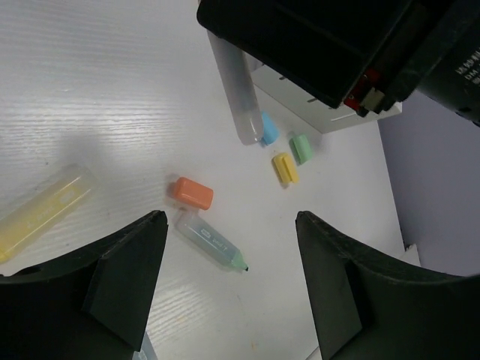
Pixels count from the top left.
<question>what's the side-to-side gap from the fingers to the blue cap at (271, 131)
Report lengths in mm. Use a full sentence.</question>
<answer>The horizontal offset in the image from the tool tip to the blue cap at (271, 131) is 44 mm right.</answer>
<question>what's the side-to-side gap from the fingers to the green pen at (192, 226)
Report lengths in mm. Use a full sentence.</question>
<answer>The horizontal offset in the image from the tool tip to the green pen at (192, 226) is 43 mm left.</answer>
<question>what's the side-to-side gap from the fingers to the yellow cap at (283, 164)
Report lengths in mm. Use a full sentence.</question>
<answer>The horizontal offset in the image from the tool tip to the yellow cap at (283, 164) is 63 mm right.</answer>
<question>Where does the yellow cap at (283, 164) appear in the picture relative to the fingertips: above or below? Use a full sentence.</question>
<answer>The yellow cap at (283, 164) appears above the fingertips in the picture.</answer>
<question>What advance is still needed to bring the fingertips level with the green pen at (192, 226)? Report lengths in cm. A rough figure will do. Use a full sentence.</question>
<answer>The forward distance from the fingertips along the gripper's axis to the green pen at (192, 226) is 7 cm.</answer>
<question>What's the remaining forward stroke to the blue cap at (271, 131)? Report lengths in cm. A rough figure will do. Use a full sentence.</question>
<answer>The gripper's remaining advance to be level with the blue cap at (271, 131) is 21 cm.</answer>
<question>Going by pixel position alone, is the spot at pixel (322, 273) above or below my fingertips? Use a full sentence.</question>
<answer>The spot at pixel (322, 273) appears below the fingertips in the frame.</answer>
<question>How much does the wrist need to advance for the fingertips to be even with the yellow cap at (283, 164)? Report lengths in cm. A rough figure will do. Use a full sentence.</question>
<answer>Measured along the approach axis, the fingertips are short of the yellow cap at (283, 164) by 19 cm.</answer>
